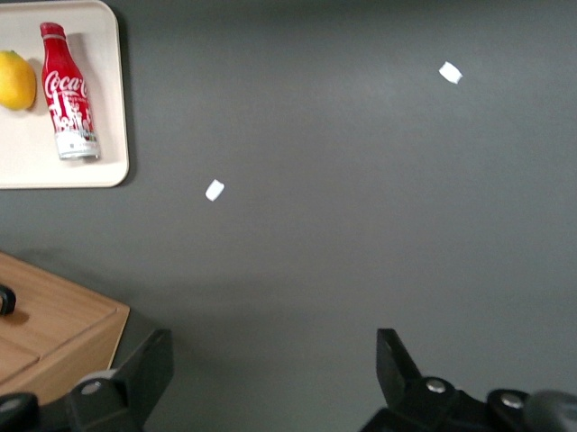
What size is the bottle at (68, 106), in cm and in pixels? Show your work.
Actual span ≈ 18.8 cm
Opposite edges: (50, 23), (80, 157)
Apparent span = sqrt((80 - 50)^2 + (157 - 23)^2) = 137 px
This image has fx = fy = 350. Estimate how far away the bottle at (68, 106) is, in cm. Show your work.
Depth = focal length * actual span / apparent span = 350 * 18.8 / 137 = 48.0 cm
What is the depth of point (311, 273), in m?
0.53
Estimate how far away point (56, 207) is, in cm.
54.7
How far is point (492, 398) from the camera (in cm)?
9.2
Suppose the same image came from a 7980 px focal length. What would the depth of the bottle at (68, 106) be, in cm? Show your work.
Depth = focal length * actual span / apparent span = 7980 * 18.8 / 137 = 1095.1 cm
